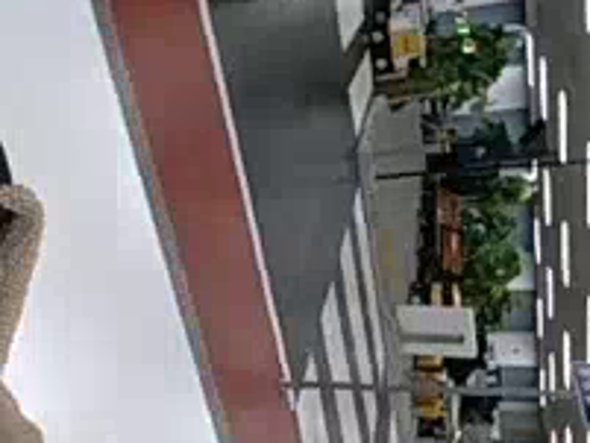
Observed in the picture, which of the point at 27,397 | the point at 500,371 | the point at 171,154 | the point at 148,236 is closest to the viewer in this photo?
the point at 27,397

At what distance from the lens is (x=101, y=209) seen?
544 mm

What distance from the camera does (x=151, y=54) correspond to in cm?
238.4

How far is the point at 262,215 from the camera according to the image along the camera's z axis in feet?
11.878

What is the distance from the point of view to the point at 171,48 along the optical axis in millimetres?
2589

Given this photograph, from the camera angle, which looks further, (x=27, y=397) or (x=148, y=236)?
(x=148, y=236)

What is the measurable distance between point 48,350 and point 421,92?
345.81 inches

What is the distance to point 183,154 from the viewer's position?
8.604ft

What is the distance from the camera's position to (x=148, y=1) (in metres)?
2.399

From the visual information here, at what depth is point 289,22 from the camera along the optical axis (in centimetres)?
454.4

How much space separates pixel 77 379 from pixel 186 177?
7.129 ft

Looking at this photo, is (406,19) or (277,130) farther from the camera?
(406,19)

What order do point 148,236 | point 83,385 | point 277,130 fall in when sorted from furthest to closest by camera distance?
point 277,130 → point 148,236 → point 83,385

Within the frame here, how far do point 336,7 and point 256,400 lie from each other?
4.334 metres

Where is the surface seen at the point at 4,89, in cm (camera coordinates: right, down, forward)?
(-20.8, -9.4, 43.0)

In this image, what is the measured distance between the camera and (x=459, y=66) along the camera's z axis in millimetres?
8936

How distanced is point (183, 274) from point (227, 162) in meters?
0.759

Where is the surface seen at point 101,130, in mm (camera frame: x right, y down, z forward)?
(-174, -81, 550)

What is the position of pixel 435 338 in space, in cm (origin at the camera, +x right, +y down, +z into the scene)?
(160.6, 136.2, 769.5)

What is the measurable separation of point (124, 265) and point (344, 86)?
6051 millimetres

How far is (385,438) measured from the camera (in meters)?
6.738

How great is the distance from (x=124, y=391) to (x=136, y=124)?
1800mm
